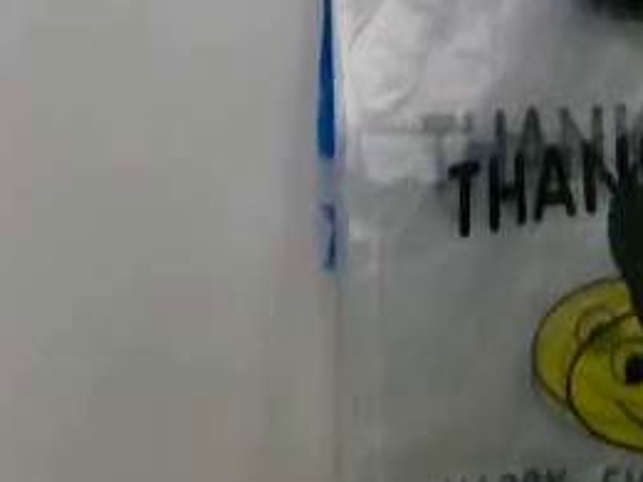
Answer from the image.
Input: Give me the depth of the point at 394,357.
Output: Depth: 42 centimeters.
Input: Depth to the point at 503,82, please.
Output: About 43 centimeters from the camera.
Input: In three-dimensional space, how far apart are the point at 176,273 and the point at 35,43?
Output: Looks like 12 centimeters.
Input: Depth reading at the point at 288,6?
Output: It's 43 centimeters away.
